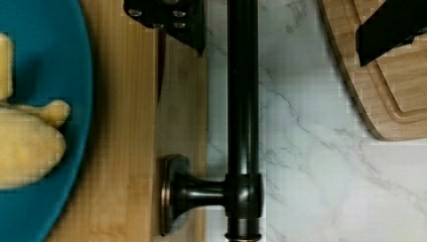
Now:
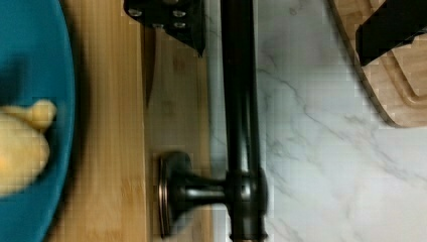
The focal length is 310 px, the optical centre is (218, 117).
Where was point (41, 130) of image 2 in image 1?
[57, 128]
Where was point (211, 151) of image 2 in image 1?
[208, 159]
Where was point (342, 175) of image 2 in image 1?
[331, 184]
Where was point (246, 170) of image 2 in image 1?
[245, 173]
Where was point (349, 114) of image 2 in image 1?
[339, 127]
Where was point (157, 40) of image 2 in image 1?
[166, 49]
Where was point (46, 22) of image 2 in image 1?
[66, 27]
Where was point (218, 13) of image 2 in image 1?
[219, 26]
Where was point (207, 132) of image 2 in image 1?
[205, 138]
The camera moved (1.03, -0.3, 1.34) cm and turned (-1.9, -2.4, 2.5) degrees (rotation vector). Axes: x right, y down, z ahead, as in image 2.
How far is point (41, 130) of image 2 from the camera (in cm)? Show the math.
In image 1: (57, 128)
Lens distortion: small
With the camera's turn undone = (57, 128) rotated by (1.9, 2.4, -2.5) degrees = (74, 124)
Shift in x = 74 - 41 = 33 px
Pixels from centre = 74 - 218 = -144 px
Depth = (focal length * move right - pixels from centre * move ahead) / shift = (310 * 1.03 - (-144) * 1.34) / 33 = (319.3 - (-192.96)) / 33 = 512.26 / 33 = 15.5 cm
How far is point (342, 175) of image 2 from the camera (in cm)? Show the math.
In image 1: (331, 184)
Lens distortion: small
With the camera's turn undone = (331, 184) rotated by (1.9, 2.4, -2.5) degrees = (348, 169)
Shift in x = 348 - 342 = 6 px, too small to triangulate
Estimated depth ≈ 26.0 cm
